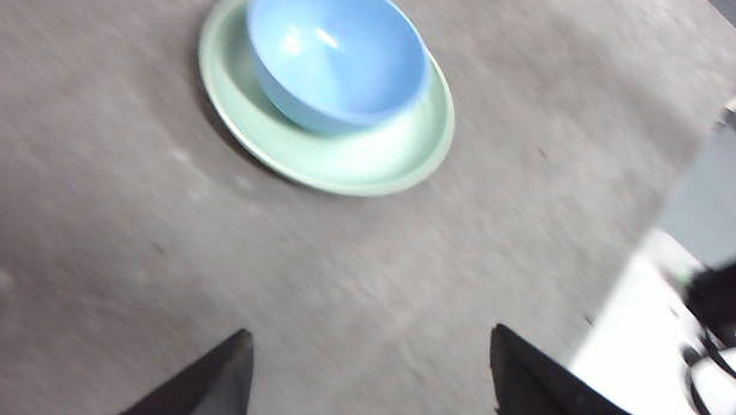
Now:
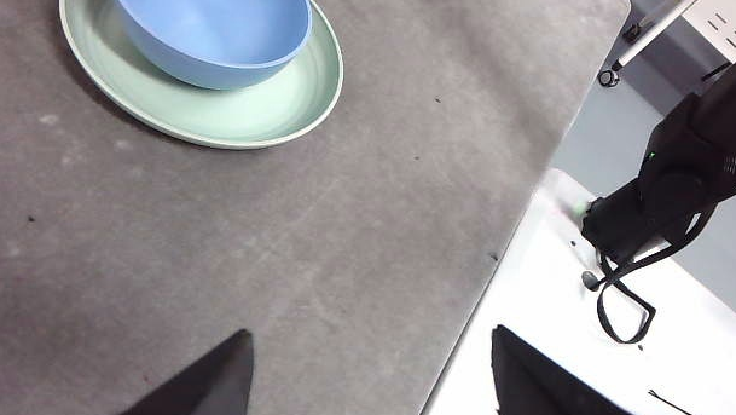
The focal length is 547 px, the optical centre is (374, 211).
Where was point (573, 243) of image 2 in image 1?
[674, 312]
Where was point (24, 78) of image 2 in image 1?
[165, 115]
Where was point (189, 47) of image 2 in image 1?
[308, 92]
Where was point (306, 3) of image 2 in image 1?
[424, 56]
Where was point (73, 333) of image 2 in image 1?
[186, 358]
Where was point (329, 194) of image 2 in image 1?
[426, 242]
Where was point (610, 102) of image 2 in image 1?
[720, 149]
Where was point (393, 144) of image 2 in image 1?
[492, 196]
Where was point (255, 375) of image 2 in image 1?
out of view
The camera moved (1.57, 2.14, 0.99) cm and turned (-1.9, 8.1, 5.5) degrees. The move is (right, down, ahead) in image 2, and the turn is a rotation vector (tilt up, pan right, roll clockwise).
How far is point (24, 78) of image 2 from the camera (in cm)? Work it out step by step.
Match in image 1: (165, 115)
Lens distortion: small
Corrected for the turn = (165, 115) rotated by (1.9, -8.1, -5.5) degrees = (59, 115)
Disparity in y = 115 - 78 = 37 px
Pixels from centre = 115 - 211 = -96 px
Depth = (focal length × move down - pixels from centre × move ahead) / disparity = (547 × 2.14 - (-96) × 0.99) / 37 = (1170.58 - (-95.04)) / 37 = 1265.62 / 37 = 34.2 cm
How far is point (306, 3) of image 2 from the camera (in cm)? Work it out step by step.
Match in image 1: (424, 56)
Lens distortion: small
Corrected for the turn = (424, 56) rotated by (1.9, -8.1, -5.5) degrees = (331, 36)
Disparity in y = 36 - 3 = 33 px
Pixels from centre = 36 - 211 = -175 px
Depth = (focal length × move down - pixels from centre × move ahead) / disparity = (547 × 2.14 - (-175) × 0.99) / 33 = (1170.58 - (-173.25)) / 33 = 1343.83 / 33 = 40.7 cm
